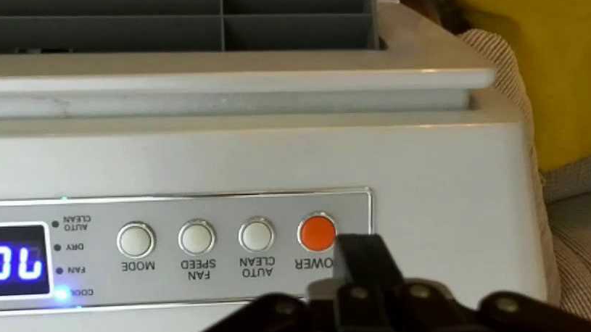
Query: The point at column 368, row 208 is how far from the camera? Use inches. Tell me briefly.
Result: The point at column 368, row 208 sits 9.3 inches from the camera.
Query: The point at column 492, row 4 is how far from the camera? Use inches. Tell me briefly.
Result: The point at column 492, row 4 sits 20.4 inches from the camera.
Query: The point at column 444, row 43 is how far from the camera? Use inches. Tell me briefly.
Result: The point at column 444, row 43 sits 11.2 inches from the camera.
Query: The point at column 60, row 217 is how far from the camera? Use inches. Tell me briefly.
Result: The point at column 60, row 217 sits 8.5 inches from the camera.
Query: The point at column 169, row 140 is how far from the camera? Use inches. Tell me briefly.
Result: The point at column 169, row 140 sits 8.7 inches from the camera.
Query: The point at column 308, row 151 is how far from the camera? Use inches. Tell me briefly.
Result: The point at column 308, row 151 sits 9.0 inches from the camera.
